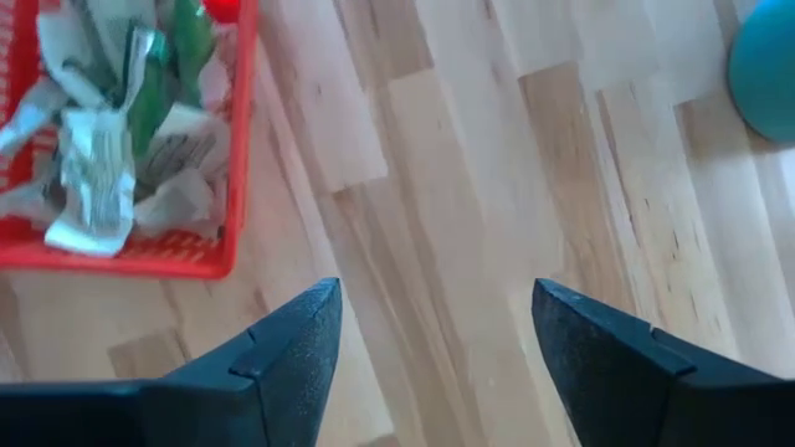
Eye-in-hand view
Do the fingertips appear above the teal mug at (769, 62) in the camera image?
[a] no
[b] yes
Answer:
a
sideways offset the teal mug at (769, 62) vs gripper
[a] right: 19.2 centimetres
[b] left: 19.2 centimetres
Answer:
a
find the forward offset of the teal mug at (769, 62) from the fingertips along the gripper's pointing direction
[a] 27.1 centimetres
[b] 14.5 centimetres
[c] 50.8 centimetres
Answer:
b
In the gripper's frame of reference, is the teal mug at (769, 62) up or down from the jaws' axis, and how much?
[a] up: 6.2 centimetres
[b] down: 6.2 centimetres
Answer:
a
